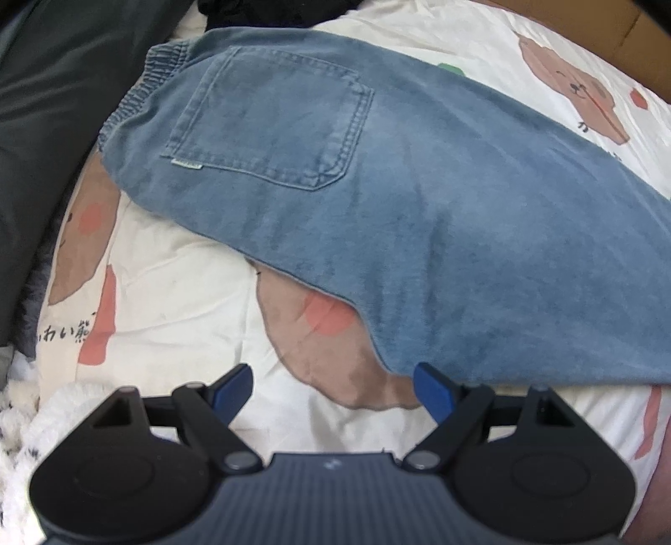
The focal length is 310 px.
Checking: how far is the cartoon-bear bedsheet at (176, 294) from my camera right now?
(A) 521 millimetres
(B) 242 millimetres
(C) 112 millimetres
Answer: B
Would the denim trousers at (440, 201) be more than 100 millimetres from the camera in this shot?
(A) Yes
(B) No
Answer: A
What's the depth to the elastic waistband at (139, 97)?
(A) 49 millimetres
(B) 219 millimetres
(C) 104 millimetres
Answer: B
